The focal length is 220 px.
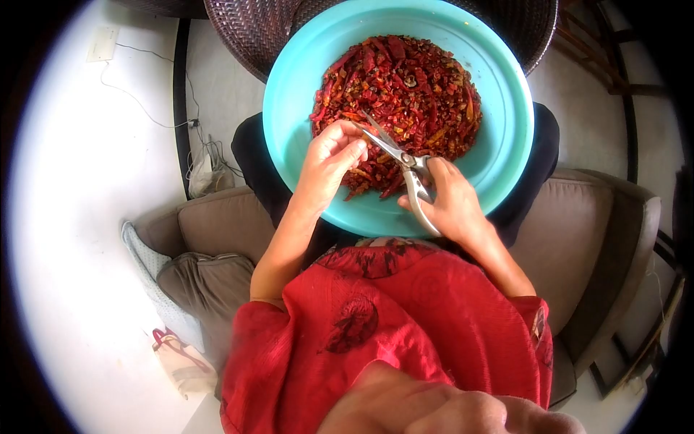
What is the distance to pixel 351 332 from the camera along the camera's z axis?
219 mm

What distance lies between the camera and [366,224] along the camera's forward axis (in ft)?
1.188

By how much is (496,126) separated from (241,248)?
0.635 metres

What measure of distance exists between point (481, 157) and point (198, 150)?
1.154 metres

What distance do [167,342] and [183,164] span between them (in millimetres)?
886

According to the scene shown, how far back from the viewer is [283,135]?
280mm

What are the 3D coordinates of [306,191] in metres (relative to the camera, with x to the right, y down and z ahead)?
(-0.055, -0.036, 0.264)

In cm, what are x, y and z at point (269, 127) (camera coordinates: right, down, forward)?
(-10.6, -12.0, 25.4)

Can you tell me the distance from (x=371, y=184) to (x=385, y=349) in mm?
266

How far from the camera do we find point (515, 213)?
32.0 centimetres

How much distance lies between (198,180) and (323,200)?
0.802m

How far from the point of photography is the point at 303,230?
295 millimetres

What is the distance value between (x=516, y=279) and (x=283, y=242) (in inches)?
14.63

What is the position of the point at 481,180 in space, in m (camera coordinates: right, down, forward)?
(0.211, -0.066, 0.315)

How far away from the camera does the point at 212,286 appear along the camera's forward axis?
55.9 centimetres

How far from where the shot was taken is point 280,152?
0.281m

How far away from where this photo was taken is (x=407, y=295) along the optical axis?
0.262 metres

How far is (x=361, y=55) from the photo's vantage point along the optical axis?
25.5cm
